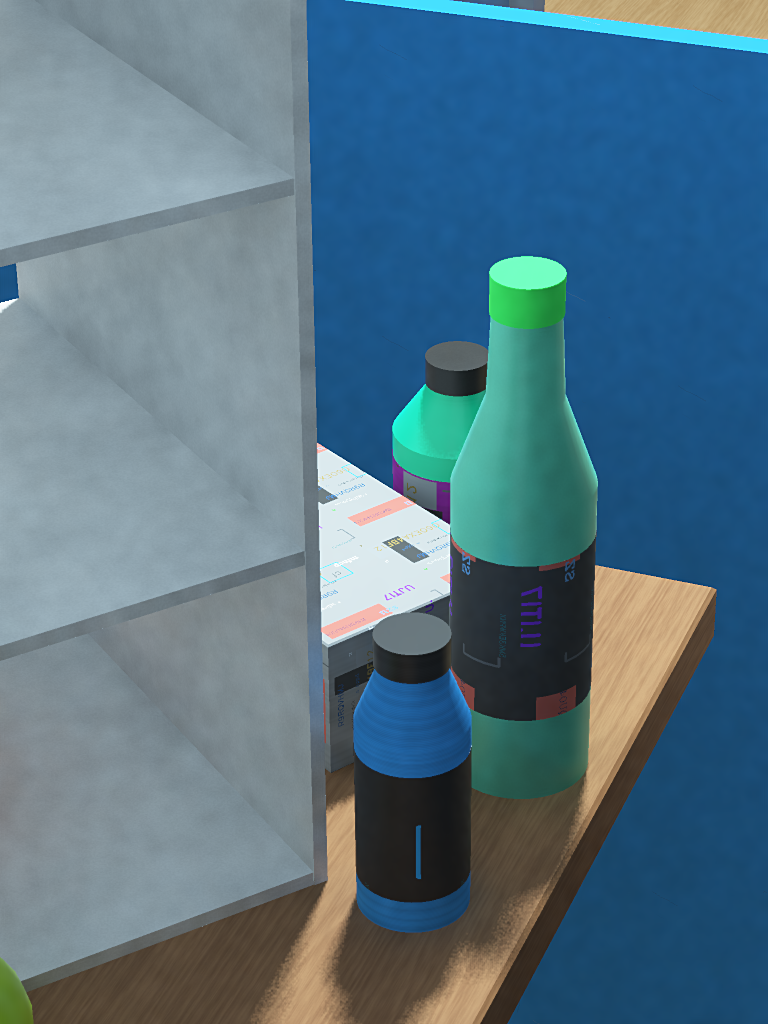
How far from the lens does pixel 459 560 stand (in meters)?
1.118

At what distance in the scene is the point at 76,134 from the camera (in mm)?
991

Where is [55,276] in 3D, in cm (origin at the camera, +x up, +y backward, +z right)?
(10.1, -117.7, -14.1)

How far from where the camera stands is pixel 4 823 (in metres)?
1.137

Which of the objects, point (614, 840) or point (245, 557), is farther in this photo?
point (614, 840)

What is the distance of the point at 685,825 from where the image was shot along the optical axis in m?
1.726

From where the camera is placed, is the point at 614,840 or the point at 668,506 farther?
the point at 614,840

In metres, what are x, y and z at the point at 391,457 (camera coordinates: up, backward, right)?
(0.033, -1.675, 0.005)

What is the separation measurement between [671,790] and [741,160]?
42.8 cm

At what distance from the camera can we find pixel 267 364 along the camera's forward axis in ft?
3.329

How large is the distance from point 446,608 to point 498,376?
5.47 inches

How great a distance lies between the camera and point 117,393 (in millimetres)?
1142

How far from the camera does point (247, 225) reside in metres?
0.998

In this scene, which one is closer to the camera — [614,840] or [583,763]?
[583,763]

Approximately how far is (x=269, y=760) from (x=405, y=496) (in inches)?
7.60

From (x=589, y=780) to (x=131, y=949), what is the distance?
0.715 ft

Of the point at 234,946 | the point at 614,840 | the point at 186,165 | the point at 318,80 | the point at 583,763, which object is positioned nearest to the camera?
the point at 186,165

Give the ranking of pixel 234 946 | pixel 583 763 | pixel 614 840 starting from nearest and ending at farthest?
pixel 234 946 → pixel 583 763 → pixel 614 840

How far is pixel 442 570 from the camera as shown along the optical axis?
1.194 meters

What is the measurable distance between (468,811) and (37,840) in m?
0.185

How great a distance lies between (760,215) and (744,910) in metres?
0.478

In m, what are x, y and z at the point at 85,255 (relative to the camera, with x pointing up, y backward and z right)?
(0.107, -1.141, -0.124)

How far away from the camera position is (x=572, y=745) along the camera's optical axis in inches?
45.52
